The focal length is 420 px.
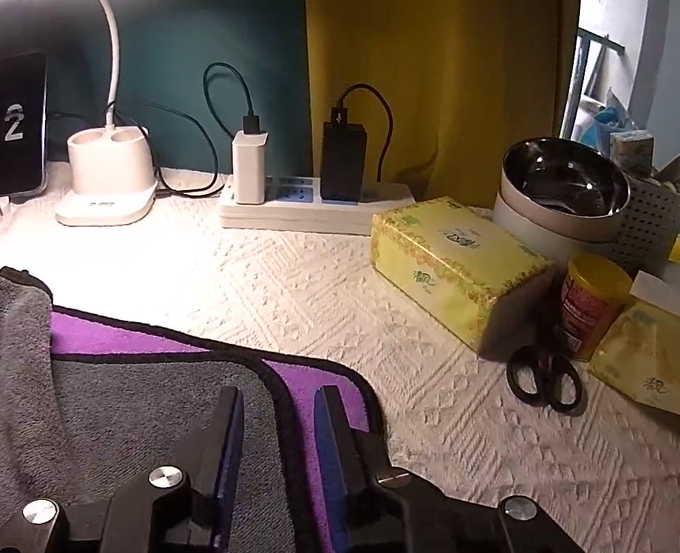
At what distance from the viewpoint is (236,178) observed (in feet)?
1.17

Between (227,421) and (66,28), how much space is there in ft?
1.64

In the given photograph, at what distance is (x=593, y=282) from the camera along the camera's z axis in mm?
260

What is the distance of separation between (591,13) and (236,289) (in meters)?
2.43

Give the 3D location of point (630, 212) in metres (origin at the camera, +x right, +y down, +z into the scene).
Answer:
(0.274, -0.059, 0.318)

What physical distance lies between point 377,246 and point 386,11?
0.23 m

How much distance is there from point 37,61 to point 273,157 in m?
0.32

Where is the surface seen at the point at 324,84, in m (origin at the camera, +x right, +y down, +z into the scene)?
(-0.011, -0.198, 0.400)

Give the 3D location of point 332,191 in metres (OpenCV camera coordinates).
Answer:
(-0.006, -0.080, 0.387)

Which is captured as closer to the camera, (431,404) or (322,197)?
(431,404)

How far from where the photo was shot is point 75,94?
39.6 cm

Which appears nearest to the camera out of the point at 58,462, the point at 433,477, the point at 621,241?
the point at 58,462

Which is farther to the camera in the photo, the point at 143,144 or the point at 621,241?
the point at 143,144

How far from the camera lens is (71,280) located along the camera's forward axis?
0.29 metres

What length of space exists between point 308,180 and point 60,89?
328mm

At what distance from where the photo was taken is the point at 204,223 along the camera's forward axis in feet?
1.25

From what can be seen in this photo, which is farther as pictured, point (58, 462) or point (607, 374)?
point (607, 374)

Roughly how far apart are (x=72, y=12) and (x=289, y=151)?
31.2 centimetres

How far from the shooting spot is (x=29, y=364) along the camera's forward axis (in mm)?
173

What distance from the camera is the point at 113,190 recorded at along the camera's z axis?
0.39m

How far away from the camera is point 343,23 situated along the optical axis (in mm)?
357

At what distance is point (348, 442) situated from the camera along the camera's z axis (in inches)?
3.68

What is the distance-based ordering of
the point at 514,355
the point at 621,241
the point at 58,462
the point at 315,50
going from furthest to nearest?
the point at 315,50, the point at 621,241, the point at 514,355, the point at 58,462
